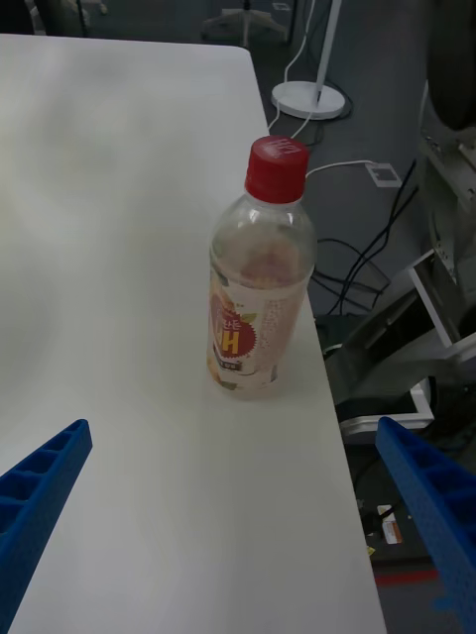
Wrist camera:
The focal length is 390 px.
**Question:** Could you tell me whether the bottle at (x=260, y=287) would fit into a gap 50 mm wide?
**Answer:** no

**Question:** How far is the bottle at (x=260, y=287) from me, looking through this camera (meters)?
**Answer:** 0.232 m

